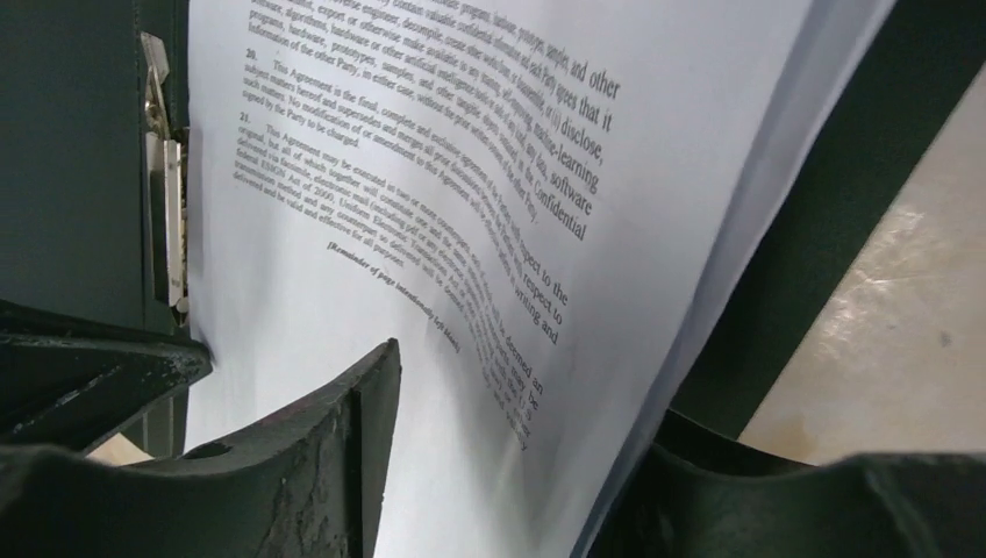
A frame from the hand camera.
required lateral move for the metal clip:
left
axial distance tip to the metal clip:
9.2 cm
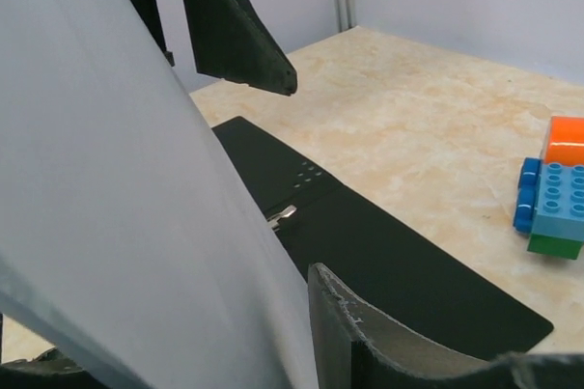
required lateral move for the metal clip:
right
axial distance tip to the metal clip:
20.4 cm
